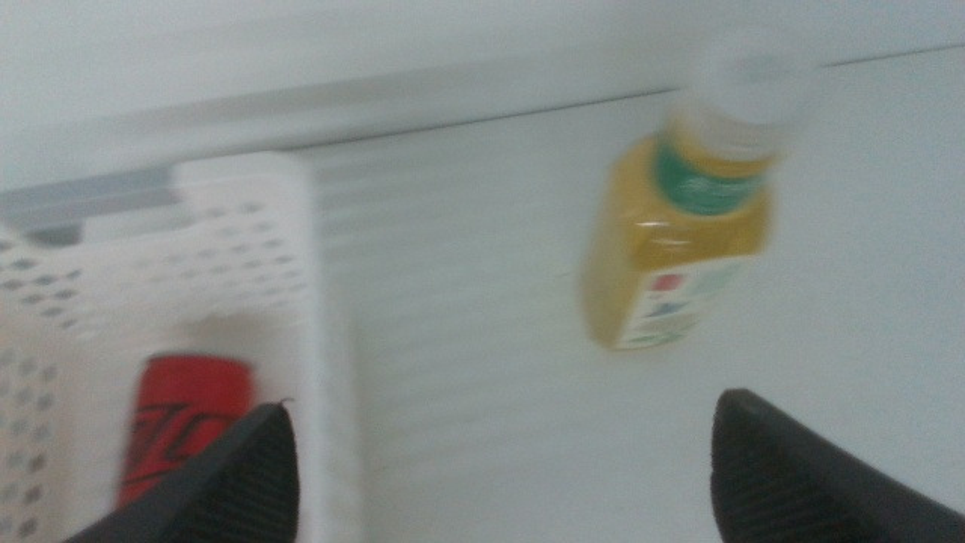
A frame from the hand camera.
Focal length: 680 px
Operator: What's the sideways correction so the jaws line up with the yellow tea bottle near column 686, row 227?
(A) 7.3 cm left
(B) 7.3 cm right
Robot: B
Operator: L/R offset to the red can near column 181, row 430 from the tips?
(A) 13.7 cm left
(B) 13.7 cm right
Robot: A
Operator: How far must the end effector move forward until its tips are level with the red can near column 181, row 430?
(A) 7.2 cm
(B) 15.9 cm
Robot: B
